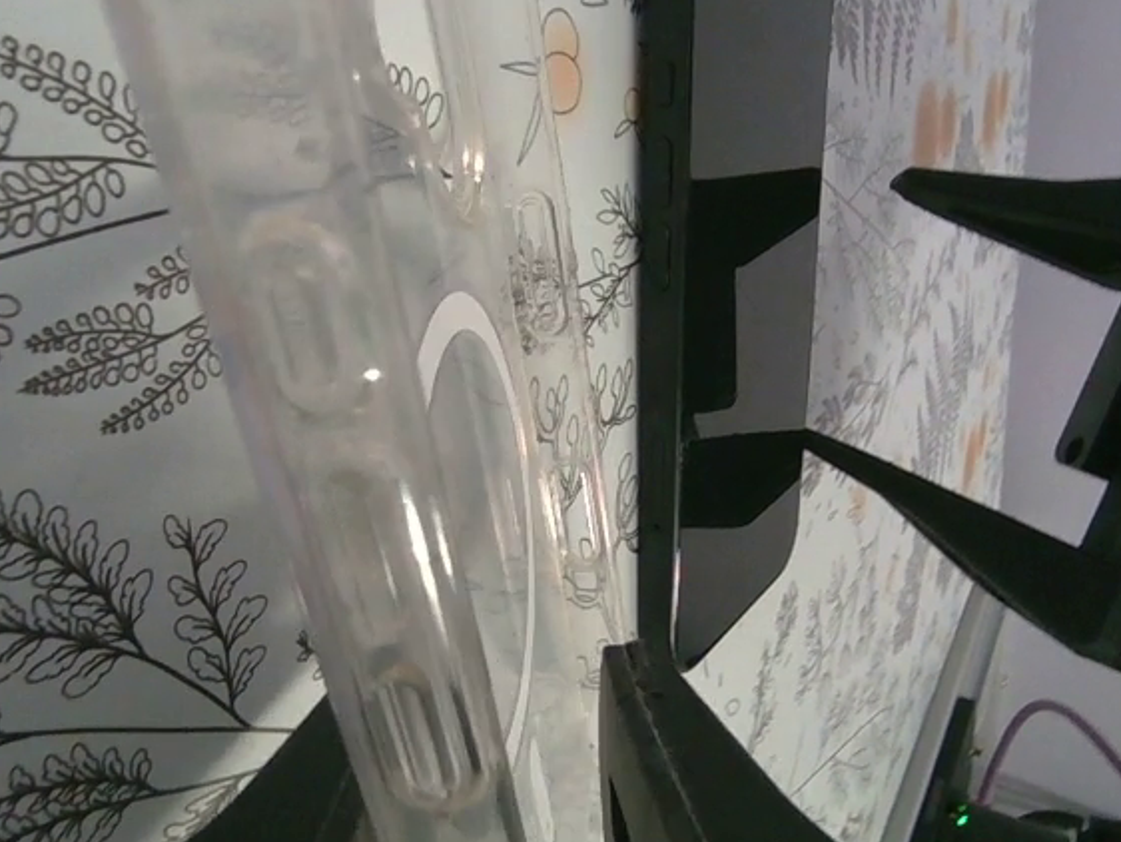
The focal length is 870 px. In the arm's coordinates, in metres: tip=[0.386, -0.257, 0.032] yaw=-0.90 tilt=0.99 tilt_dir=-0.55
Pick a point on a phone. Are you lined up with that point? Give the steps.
Phone: at (735, 60)
Where the gripper would land if lowered straight down: (372, 634)
Error right in the image ≈ 0.085 m
Error up in the image ≈ 0.081 m
Image right, in the arm's axes = (cos(yaw), sin(yaw)) = (cos(-0.90), sin(-0.90)) = (0.622, -0.783)
Image up, in the arm's axes = (-sin(yaw), cos(yaw)) = (0.783, 0.622)
Move = error right × image right + error up × image up = 0.085 × (0.622, -0.783) + 0.081 × (0.783, 0.622) = (0.116, -0.016) m
New position = tip + move = (0.386, -0.257) + (0.116, -0.016) = (0.502, -0.273) m
Length of the move = √(0.116² + (-0.016)²) = 0.117 m
Lined up (within 0.02 m)? 0.117 ≥ 0.02, so no
